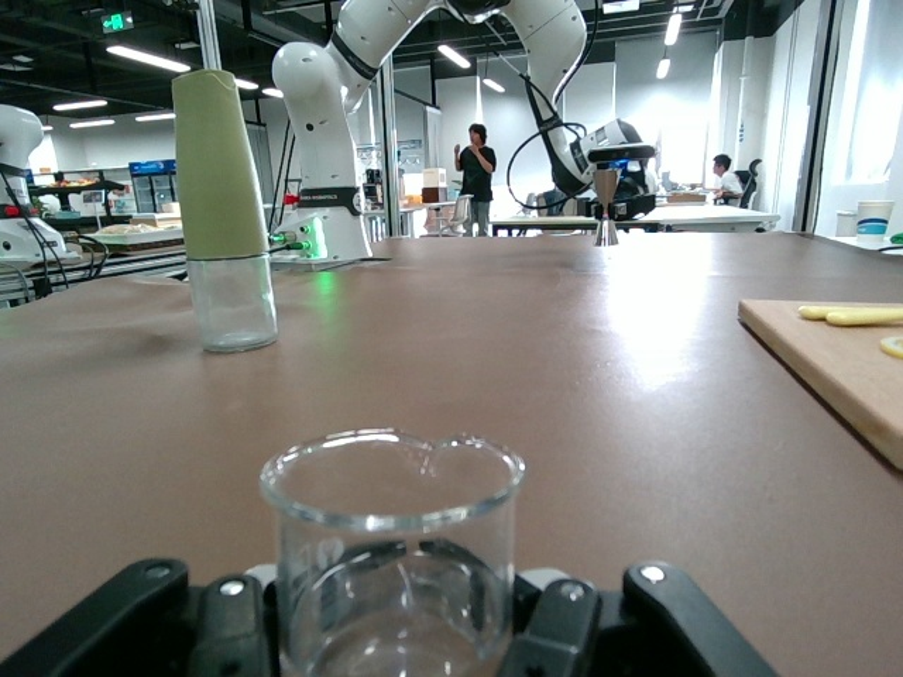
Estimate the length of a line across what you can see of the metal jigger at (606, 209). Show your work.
Physical span ~ 13.1 cm
Opposite edges: (606, 169), (606, 244)
Span in the image = 244 - 169 = 75 px
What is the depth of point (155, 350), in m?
0.502
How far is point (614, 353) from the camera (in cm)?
44.7
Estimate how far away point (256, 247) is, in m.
0.486
